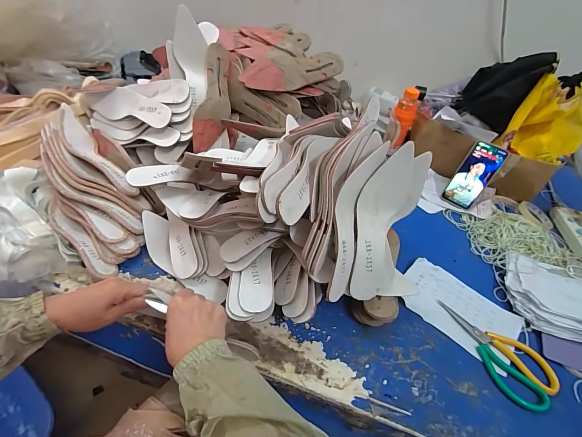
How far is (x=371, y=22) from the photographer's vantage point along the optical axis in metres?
0.90

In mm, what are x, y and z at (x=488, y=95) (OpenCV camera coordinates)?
(489, -303, 705)

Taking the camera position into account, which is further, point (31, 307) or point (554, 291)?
point (554, 291)

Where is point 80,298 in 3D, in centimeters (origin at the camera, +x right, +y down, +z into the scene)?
(-27.6, 10.5, 37.2)

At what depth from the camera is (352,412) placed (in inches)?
15.86

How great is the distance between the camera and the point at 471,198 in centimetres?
71.6

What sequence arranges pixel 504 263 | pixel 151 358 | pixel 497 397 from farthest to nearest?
pixel 504 263
pixel 151 358
pixel 497 397

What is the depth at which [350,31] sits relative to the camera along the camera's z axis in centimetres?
92.7

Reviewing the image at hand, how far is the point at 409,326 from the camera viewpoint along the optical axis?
49.3 centimetres

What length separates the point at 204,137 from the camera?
0.59m

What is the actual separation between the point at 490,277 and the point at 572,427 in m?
0.25

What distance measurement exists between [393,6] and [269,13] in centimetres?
39.5

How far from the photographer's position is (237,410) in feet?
0.89

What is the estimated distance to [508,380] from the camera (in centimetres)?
44.0

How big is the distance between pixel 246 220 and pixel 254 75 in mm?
334

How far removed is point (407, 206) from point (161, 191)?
1.407 ft

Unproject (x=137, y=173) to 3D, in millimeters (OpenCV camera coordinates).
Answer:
(-269, -78, 499)

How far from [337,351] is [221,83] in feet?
1.85

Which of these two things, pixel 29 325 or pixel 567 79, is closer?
pixel 29 325

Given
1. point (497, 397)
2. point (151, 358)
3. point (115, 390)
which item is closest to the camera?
point (497, 397)

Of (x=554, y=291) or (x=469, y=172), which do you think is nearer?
(x=554, y=291)

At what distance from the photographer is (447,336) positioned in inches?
19.02

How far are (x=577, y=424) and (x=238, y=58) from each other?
852 millimetres
